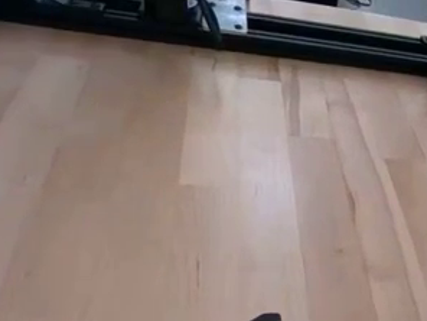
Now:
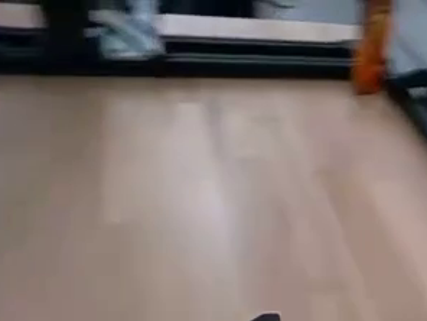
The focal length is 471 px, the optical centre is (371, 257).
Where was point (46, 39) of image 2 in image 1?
[143, 5]
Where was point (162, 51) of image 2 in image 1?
[249, 28]
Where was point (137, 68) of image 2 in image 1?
[224, 42]
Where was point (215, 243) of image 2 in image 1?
[281, 217]
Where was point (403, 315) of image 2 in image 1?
out of view
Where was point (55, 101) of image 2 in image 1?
[145, 65]
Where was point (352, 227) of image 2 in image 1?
[417, 220]
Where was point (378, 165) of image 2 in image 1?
out of view
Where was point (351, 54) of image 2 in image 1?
out of view
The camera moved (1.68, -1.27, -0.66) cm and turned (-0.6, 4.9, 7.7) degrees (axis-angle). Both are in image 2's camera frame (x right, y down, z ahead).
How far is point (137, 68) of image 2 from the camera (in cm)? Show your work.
In image 1: (224, 42)
Lens distortion: small
With the camera's turn undone = (224, 42) rotated by (0.6, -4.9, -7.7) degrees = (148, 54)
Shift in y = 54 - 68 = -14 px
Pixels from centre = 54 - 257 = -203 px
Depth = (focal length · move down - pixels from centre · move ahead) / shift = (471 · (-1.27) - (-203) · (-0.66)) / (-14) = (-598.17 - 133.98) / (-14) = -732.15 / (-14) = 52.3 cm
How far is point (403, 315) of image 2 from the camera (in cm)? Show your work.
In image 1: out of view, so can't triangulate
Estimated depth ≈ 36.2 cm
